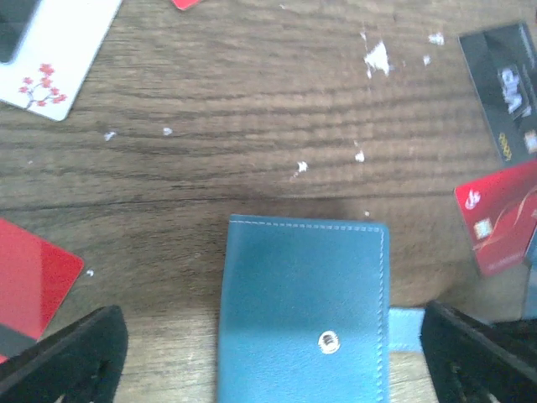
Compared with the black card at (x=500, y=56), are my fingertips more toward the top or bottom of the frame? The fingertips are closer to the bottom edge than the black card at (x=500, y=56).
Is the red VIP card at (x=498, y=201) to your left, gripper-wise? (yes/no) no
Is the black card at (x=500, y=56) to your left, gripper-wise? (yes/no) no
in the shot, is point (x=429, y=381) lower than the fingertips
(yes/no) Yes.
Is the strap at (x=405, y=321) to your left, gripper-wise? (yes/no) no
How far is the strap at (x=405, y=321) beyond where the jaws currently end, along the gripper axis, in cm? The remaining forward travel before the fingers are even with the strap at (x=405, y=321) is 5.8 cm.
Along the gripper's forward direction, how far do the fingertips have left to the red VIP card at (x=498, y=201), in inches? Projected onto the approach axis, the distance from the fingertips to the red VIP card at (x=498, y=201) comes to 4.0 in.
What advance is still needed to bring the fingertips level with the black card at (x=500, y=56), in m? The gripper's remaining advance to be level with the black card at (x=500, y=56) is 0.149 m.
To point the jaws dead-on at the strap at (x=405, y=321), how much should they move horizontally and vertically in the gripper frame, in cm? The in-plane displacement from the gripper axis to the strap at (x=405, y=321) amounts to 7.0 cm to the right and 5.6 cm down.
